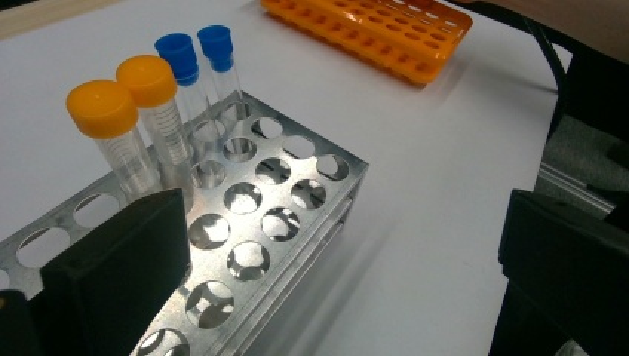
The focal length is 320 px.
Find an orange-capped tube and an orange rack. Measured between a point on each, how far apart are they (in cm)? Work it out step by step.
Orange-capped tube: at (143, 73), depth ≈ 12.7 cm
Orange rack: at (402, 34), depth ≈ 33.7 cm
Offset in the image plane ≈ 19.5 cm
Depth offset = 33.7 − 12.7 = 21.0 cm
Straight-line distance = √(offset in the image plane² + depth offset²) = √(19.5² + 21.0²) = 28.7 cm
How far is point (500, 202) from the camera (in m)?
0.281
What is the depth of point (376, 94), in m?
0.348
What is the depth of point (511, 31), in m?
0.481
